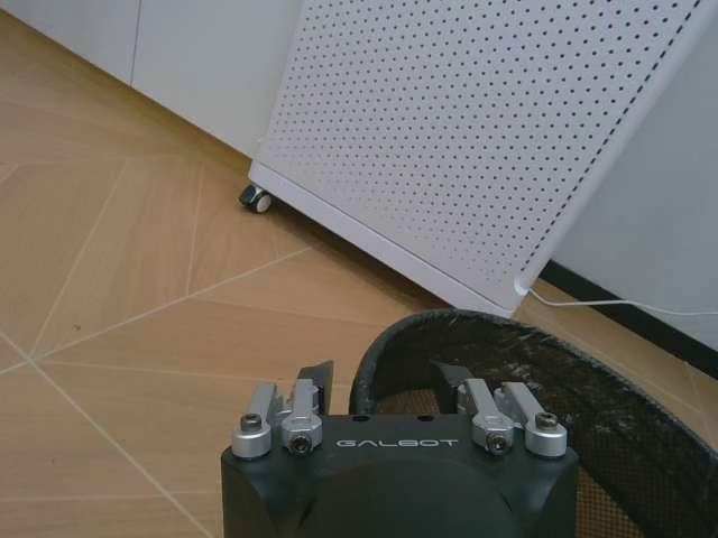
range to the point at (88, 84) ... 1124 mm
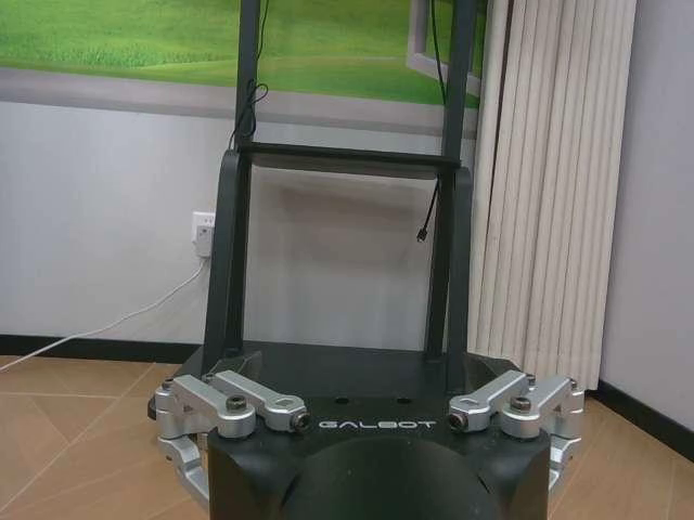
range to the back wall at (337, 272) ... 1223 mm
